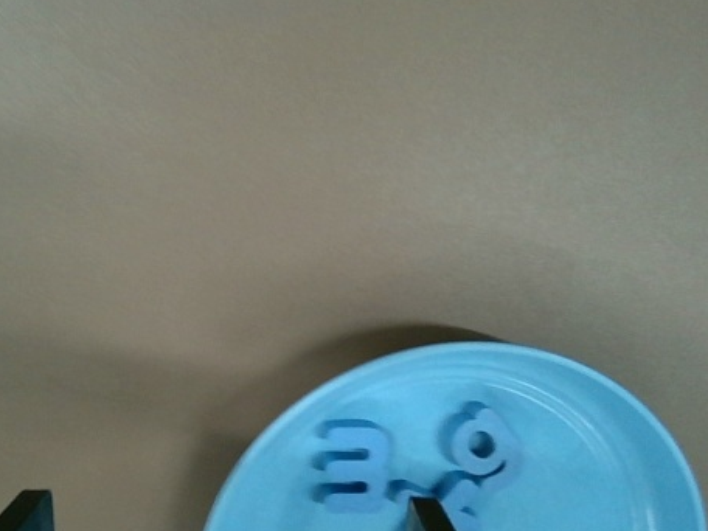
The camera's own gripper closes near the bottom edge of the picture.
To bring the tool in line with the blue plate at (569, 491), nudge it right.
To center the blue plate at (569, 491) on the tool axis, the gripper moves 13.3 cm to the right and 2.4 cm down.
